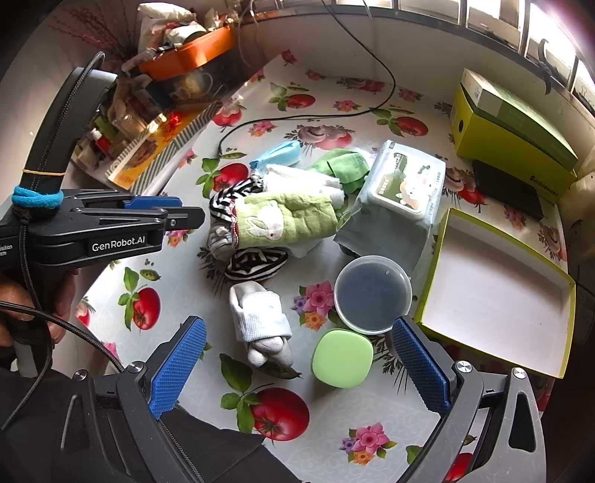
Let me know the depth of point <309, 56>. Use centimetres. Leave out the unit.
42.4
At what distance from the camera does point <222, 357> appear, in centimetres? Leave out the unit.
24.3
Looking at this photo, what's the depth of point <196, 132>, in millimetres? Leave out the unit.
464
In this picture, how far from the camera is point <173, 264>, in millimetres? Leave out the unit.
311
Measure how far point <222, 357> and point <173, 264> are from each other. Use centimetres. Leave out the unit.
16.1
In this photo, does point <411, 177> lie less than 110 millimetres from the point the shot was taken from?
no
